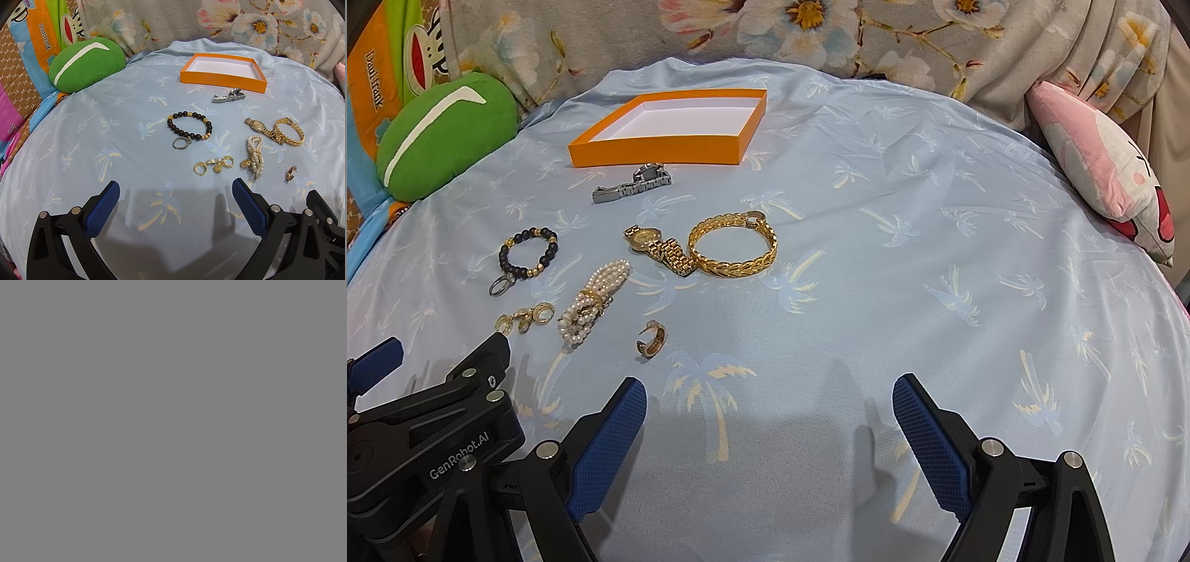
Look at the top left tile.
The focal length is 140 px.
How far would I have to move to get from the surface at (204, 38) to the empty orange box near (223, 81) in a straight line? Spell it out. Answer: Thirty-one centimetres.
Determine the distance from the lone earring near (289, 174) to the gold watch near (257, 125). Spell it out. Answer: Nine centimetres.
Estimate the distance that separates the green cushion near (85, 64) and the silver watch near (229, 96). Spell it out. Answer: Fifty-three centimetres.
